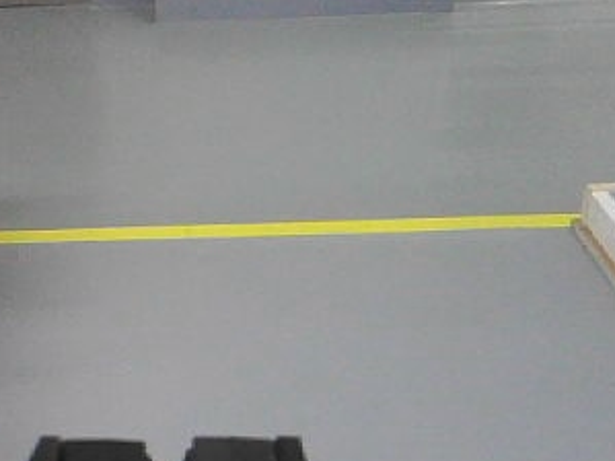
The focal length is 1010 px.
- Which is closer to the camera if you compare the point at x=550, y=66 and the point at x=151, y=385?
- the point at x=151, y=385
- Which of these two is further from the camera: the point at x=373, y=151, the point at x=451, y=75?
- the point at x=451, y=75
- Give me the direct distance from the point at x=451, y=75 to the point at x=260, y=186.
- approx. 2.8 feet
